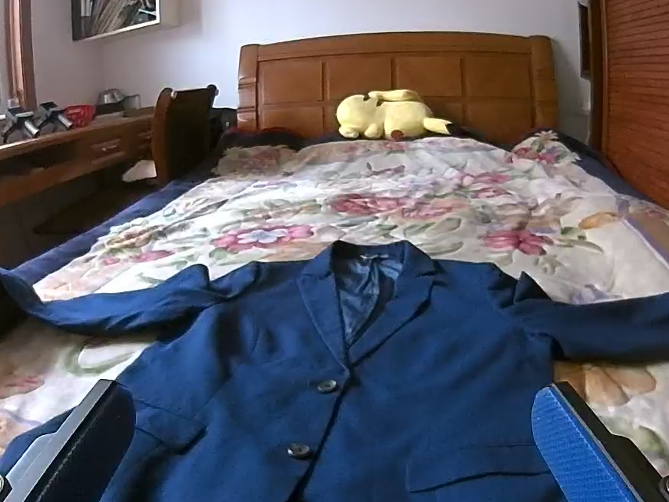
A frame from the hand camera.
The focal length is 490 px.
The floral blanket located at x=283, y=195 is how far from the camera?
1.39 meters.
The blue garment is how far from the camera?
0.30 meters.
The yellow plush toy is how far from the camera?
1.92 meters.
